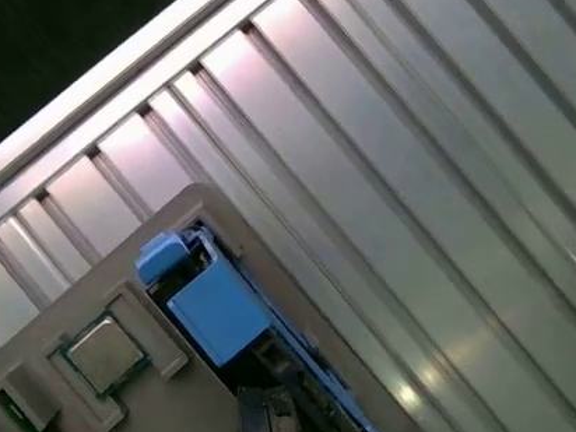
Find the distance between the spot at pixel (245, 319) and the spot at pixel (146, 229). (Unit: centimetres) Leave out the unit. 16.1
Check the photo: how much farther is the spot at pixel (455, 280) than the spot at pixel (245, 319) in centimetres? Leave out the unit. 17.5
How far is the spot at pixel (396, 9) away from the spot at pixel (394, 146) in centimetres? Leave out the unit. 8.6
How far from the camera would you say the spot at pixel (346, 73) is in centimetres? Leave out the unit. 33.4
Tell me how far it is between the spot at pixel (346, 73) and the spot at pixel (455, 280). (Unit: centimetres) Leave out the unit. 14.0
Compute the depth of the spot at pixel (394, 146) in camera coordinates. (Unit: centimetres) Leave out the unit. 33.8
